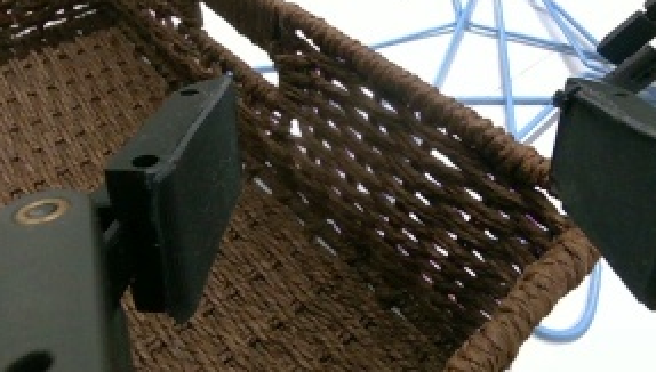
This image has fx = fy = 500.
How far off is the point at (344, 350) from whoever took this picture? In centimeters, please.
Close to 22.0 centimeters.

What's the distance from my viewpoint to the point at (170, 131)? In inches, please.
Around 3.4 inches.

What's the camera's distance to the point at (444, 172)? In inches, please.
6.6 inches from the camera.

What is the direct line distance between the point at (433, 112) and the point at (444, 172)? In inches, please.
roughly 0.9 inches

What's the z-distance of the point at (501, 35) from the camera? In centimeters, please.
The point at (501, 35) sits about 39.3 centimeters away.

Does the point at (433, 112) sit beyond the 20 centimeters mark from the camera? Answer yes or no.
No

